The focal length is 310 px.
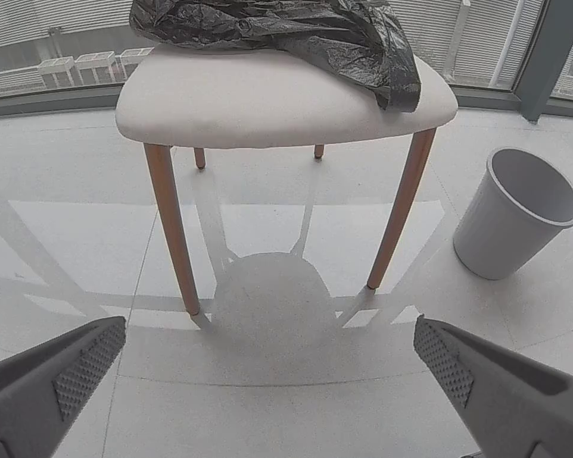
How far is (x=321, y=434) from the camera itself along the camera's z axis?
0.471m

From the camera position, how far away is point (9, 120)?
0.884 metres

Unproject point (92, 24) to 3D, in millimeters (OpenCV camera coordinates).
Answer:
(-653, -666, 769)

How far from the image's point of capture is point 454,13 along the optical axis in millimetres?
888

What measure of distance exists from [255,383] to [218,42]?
51.8cm

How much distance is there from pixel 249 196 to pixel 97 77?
2.642 ft

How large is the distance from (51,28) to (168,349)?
1107 millimetres

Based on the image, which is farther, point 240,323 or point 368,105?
point 240,323

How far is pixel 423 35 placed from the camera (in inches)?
37.73

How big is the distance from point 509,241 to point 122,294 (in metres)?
0.768

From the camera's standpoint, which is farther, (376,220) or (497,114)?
(497,114)

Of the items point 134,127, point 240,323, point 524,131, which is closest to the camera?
point 134,127

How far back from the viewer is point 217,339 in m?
0.538

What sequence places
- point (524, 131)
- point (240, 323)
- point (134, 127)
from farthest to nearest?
point (524, 131) > point (240, 323) > point (134, 127)

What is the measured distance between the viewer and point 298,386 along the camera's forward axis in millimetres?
509

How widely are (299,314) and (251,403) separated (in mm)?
177

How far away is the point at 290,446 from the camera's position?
456mm

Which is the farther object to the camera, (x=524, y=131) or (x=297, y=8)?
(x=524, y=131)

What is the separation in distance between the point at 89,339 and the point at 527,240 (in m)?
0.674

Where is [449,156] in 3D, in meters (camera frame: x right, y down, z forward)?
(0.516, -0.213, 0.898)

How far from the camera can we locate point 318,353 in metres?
0.539

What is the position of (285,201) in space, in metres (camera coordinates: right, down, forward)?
(-0.003, -0.065, 0.734)

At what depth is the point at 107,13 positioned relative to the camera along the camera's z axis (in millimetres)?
752
